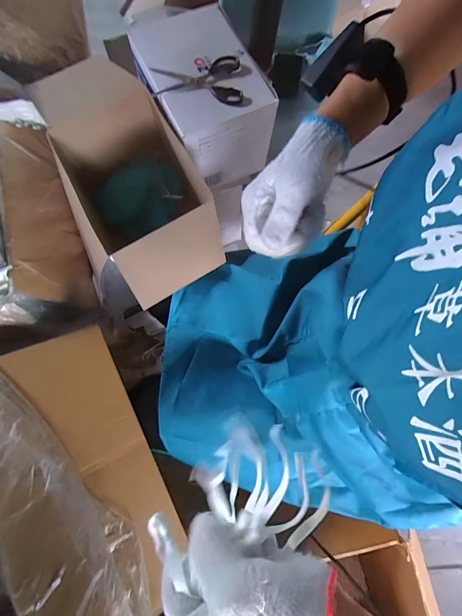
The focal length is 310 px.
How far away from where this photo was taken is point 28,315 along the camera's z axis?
468 millimetres

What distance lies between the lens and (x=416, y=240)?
0.683 feet

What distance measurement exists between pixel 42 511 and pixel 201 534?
310 millimetres

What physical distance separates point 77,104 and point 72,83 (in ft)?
0.10

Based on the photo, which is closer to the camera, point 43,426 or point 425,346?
point 425,346

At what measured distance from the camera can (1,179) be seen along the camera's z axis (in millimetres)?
479

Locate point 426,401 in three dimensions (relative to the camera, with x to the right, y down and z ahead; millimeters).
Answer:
(115, 55, 179)

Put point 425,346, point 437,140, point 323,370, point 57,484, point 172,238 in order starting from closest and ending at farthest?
point 425,346, point 437,140, point 323,370, point 57,484, point 172,238

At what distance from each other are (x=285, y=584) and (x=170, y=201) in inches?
26.09

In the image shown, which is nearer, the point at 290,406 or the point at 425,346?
the point at 425,346

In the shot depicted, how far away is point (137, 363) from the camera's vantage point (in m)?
0.96

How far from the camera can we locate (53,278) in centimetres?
49.4

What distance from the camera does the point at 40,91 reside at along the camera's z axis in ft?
1.64

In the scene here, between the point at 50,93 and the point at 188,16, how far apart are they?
313 millimetres

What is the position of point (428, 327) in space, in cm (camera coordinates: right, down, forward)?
(11.5, 1.1, 17.8)

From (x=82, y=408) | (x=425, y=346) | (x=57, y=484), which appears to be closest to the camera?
(x=425, y=346)

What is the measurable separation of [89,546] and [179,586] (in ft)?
0.91

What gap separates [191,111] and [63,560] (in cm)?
68.1

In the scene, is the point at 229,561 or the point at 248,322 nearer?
the point at 229,561

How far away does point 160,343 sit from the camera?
0.98 metres

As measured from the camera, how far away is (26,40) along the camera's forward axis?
567mm

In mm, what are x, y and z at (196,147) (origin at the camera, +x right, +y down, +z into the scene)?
(-64, -298, 565)

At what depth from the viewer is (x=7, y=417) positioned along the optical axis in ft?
1.33
